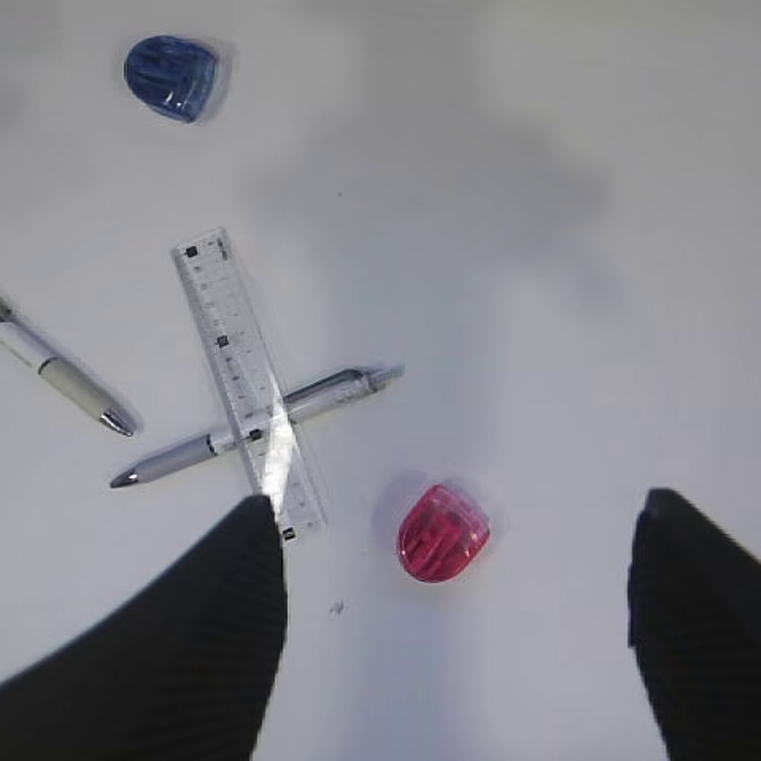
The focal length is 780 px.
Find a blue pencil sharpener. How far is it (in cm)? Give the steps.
Location: (172, 77)
Edges: (152, 109), (186, 40)
Size in the image = sqrt((186 - 152)**2 + (109 - 40)**2) = 77 px
True size ~ 3.8 cm
Depth = focal length * true size / size in the image = 780 * 3.8 / 77 = 38.5 cm
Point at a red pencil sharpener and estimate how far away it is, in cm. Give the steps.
Location: (442, 533)
Edges: (407, 571), (472, 499)
Size in the image = sqrt((472 - 407)**2 + (571 - 499)**2) = 97 px
True size ~ 4.6 cm
Depth = focal length * true size / size in the image = 780 * 4.6 / 97 = 37.0 cm
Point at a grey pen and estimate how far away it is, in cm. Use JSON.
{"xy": [321, 396], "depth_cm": 37.9}
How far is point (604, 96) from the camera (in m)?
0.39
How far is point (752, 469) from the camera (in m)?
0.37
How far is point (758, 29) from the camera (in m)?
0.38
